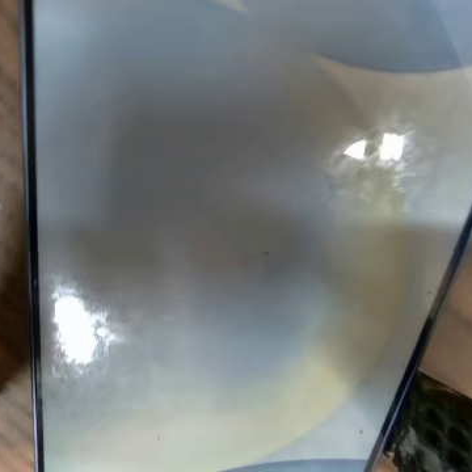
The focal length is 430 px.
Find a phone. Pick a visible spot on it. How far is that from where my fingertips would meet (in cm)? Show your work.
Where the fingertips would meet: pixel (181, 387), depth ≈ 9.5 cm
Phone: pixel (268, 138), depth ≈ 7.4 cm
Forward = object depth − fingertip depth = 7.4 − 9.5 = -2.1 cm
Right of the fingertips ≈ 1.5 cm
Down from the fingertips ≈ -5.1 cm
Distance = √(forward² + right² + down²) = √((-2.1)² + 1.5² + (-5.1)²) = 5.7 cm
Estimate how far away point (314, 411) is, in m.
0.097
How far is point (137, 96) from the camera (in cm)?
7.1
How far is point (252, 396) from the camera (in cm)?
9.6
